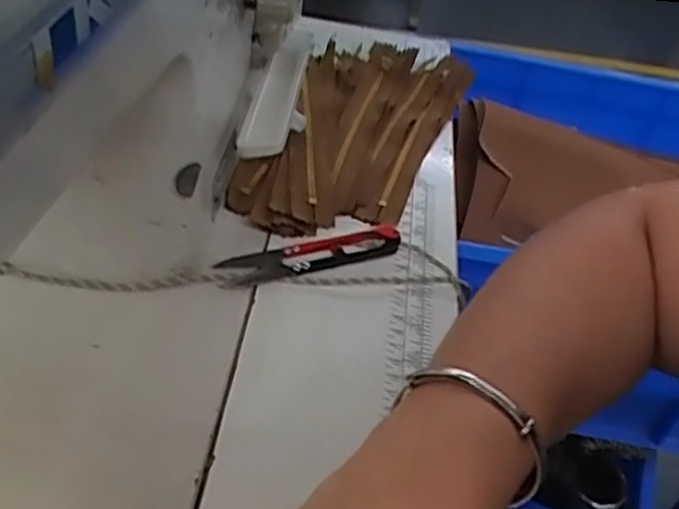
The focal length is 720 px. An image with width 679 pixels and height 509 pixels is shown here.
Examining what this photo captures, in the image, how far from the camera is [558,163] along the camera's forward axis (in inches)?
26.67

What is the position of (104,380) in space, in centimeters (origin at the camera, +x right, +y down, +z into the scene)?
(-10.7, 5.7, 32.6)

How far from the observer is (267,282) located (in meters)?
0.382

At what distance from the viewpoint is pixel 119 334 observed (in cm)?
34.6

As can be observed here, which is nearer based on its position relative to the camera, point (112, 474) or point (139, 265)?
point (112, 474)

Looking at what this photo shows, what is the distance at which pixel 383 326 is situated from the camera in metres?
0.374

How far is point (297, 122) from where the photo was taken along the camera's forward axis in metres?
0.470

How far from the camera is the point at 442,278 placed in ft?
1.303

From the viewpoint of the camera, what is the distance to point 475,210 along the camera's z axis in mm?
642

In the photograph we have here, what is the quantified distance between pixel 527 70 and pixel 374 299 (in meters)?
0.452

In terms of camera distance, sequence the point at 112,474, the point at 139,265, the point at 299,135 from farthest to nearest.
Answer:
1. the point at 299,135
2. the point at 139,265
3. the point at 112,474

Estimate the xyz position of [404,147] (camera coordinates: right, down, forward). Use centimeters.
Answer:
(4.2, -7.0, 46.7)

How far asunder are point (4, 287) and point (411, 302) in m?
0.207

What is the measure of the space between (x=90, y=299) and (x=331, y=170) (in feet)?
0.545

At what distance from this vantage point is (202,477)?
11.81 inches

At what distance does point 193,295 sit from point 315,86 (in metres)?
0.201

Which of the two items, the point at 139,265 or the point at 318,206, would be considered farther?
the point at 318,206

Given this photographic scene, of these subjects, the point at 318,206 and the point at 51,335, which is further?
the point at 318,206

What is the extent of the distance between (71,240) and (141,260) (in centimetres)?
3.4

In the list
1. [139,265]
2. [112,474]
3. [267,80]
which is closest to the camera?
[112,474]

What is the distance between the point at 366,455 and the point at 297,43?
412mm

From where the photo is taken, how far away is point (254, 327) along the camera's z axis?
0.361 metres

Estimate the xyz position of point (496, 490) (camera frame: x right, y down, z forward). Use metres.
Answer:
(0.052, 0.079, 0.238)
